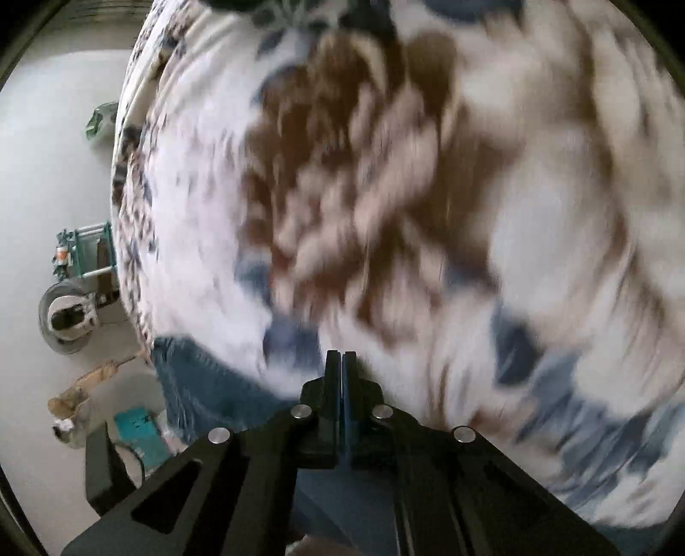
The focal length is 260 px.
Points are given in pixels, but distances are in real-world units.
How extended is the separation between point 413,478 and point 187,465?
0.06 metres

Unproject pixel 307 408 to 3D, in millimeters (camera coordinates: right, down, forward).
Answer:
(-11, 39, 81)

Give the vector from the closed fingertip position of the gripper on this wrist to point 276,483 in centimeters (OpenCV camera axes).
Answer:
(-1.5, 0.7, -8.3)

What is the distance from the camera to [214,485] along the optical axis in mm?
43

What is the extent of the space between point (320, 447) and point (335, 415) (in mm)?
15

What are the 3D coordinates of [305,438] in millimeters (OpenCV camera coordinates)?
(-11, 45, 70)

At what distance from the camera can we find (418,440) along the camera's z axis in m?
0.06

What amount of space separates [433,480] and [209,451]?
57 mm

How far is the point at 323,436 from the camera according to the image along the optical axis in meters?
0.07

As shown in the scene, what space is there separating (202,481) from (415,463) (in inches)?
2.03

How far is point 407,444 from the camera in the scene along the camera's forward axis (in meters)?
0.06

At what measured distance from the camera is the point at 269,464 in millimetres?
52

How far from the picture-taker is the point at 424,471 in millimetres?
49

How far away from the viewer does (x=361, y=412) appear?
0.264 ft

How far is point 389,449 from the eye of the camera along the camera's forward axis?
0.206ft

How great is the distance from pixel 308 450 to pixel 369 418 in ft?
0.07

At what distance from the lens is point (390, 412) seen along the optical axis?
0.253 feet

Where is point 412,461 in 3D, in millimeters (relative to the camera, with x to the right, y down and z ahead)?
(18, 42, 53)

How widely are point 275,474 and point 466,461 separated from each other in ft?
0.16
